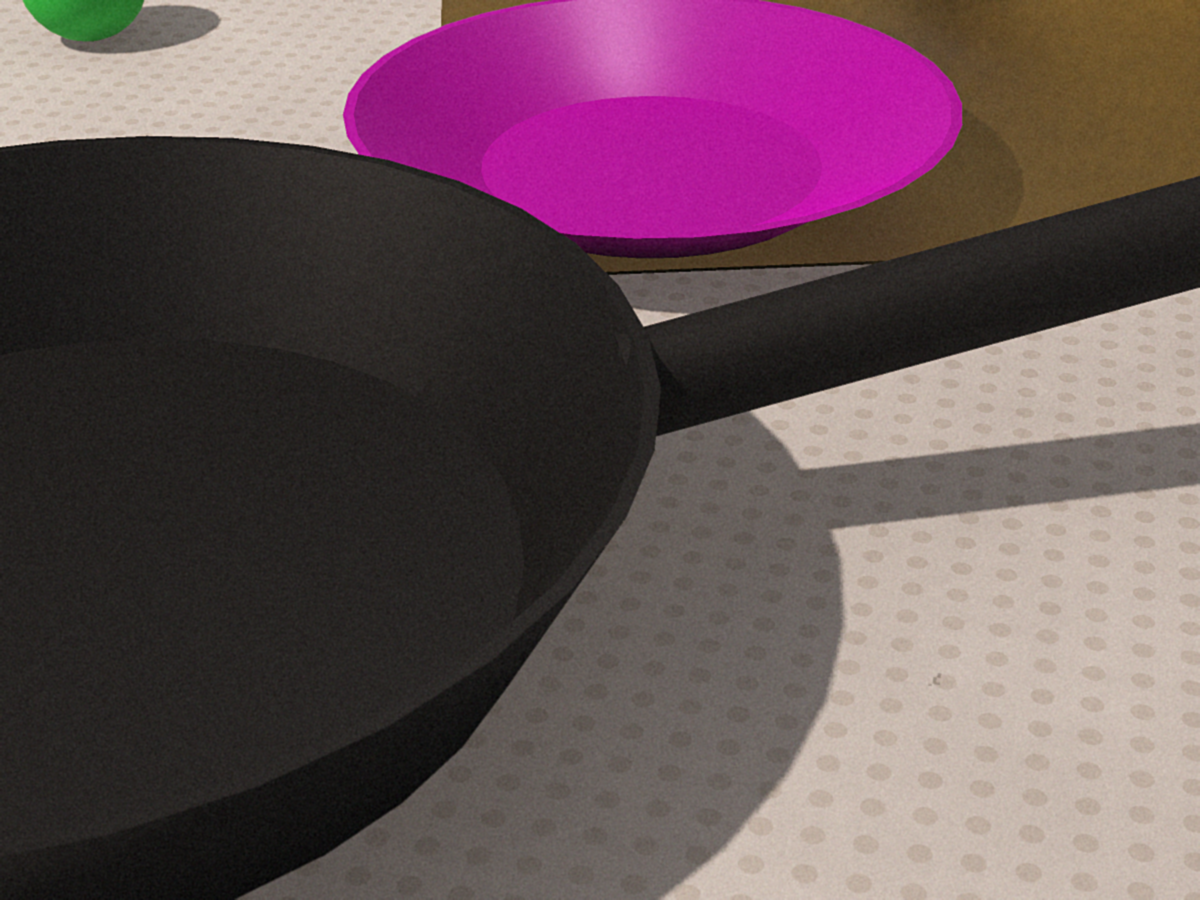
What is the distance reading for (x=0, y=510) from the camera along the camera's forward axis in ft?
1.249

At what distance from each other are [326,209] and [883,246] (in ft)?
0.490

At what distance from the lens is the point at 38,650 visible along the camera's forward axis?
0.342 metres

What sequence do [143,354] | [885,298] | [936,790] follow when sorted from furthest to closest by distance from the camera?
1. [143,354]
2. [885,298]
3. [936,790]

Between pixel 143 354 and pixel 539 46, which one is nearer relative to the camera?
pixel 143 354

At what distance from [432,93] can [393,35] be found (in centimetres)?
9.3

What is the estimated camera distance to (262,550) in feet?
1.207

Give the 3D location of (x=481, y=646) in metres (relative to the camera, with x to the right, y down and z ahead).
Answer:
(-0.022, 0.037, 0.342)

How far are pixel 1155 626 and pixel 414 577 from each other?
0.144 metres

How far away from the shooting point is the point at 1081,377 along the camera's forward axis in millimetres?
427

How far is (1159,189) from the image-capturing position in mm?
363

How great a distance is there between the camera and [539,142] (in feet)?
1.741

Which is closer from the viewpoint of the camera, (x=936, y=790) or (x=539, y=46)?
(x=936, y=790)

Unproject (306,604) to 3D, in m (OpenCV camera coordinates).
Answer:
(-0.057, 0.030, 0.353)

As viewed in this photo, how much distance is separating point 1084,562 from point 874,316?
0.221 feet

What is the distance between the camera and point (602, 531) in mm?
302

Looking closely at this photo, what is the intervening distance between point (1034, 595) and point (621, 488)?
0.097m

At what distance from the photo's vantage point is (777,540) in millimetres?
375

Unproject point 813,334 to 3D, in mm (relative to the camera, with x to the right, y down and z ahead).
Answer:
(42, -22, 354)

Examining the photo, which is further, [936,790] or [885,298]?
[885,298]

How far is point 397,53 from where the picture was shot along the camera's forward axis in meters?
0.538

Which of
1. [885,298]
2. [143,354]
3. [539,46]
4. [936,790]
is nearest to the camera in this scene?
[936,790]

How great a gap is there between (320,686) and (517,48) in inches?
11.17
